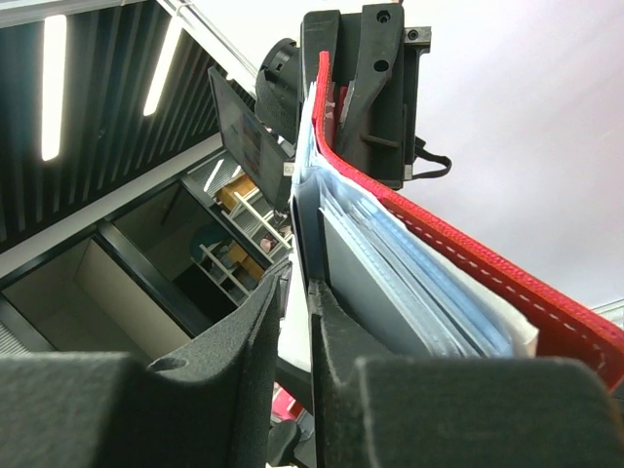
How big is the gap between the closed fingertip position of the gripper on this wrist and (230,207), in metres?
4.271

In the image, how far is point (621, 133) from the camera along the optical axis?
1.673ft

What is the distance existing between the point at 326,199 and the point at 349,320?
0.035 meters

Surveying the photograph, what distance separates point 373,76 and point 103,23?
9.169ft

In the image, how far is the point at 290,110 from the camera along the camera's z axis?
1.097ft

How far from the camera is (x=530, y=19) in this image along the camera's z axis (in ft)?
1.636

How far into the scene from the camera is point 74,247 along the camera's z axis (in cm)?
382.5

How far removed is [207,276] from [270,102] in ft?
13.407

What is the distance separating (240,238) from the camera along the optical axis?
423.6 centimetres

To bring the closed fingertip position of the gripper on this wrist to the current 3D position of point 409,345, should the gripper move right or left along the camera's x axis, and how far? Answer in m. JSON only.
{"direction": "right", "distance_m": 0.029}

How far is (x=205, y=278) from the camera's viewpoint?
428.2 centimetres

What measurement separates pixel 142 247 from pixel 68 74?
1.978 m

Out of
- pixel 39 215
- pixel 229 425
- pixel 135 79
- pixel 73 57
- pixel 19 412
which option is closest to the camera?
pixel 19 412

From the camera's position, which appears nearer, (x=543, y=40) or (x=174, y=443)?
(x=174, y=443)

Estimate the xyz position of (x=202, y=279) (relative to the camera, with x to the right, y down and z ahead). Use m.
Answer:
(-1.118, 0.461, 4.273)

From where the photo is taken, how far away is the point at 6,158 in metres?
2.649

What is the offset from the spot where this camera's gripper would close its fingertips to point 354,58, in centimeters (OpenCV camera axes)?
(2.9, -11.4, 7.9)

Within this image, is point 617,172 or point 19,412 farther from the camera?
point 617,172

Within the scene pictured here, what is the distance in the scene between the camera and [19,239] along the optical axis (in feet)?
11.253

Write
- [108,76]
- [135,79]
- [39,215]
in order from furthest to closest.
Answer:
[39,215]
[135,79]
[108,76]

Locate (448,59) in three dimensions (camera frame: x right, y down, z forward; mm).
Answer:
(187, -240, 573)

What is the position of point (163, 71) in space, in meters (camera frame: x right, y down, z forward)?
(-1.141, -1.245, 3.191)

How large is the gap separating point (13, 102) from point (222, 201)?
2.153 meters

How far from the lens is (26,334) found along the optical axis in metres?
3.341

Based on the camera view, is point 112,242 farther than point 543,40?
Yes

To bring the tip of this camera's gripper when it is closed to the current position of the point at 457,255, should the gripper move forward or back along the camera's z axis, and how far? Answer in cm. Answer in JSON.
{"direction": "back", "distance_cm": 5.2}

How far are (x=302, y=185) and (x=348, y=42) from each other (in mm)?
145
